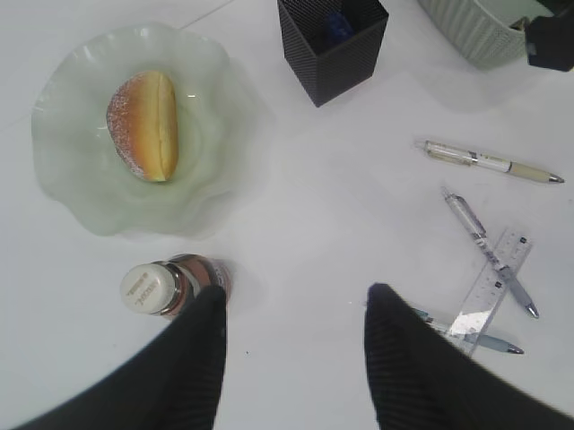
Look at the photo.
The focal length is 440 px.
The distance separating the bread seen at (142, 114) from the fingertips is 349 mm.
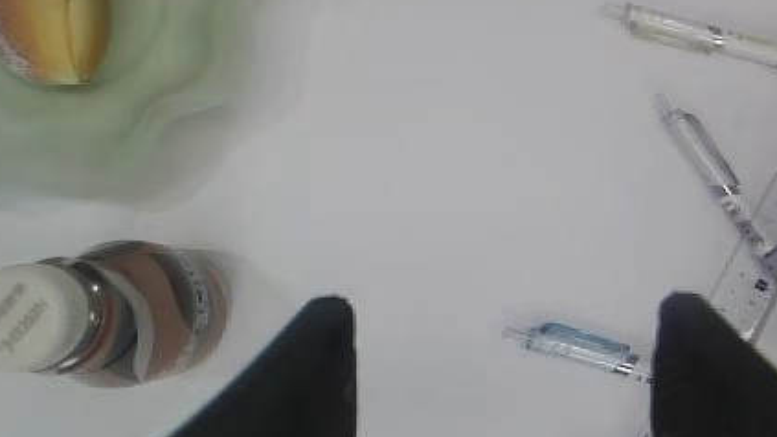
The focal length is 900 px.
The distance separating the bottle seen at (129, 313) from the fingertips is 236 mm.
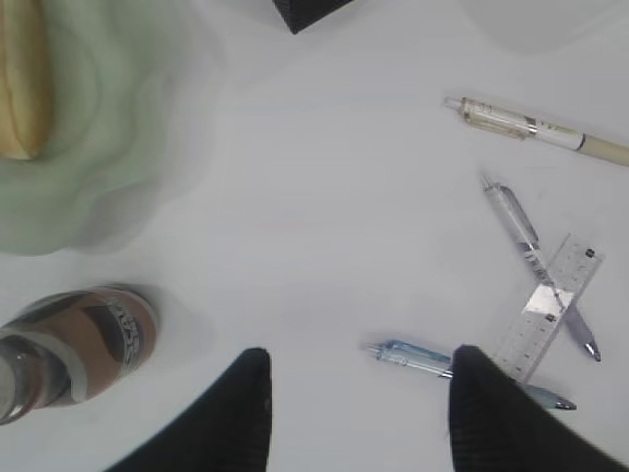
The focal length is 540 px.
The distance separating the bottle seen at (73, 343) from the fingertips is 178 mm.
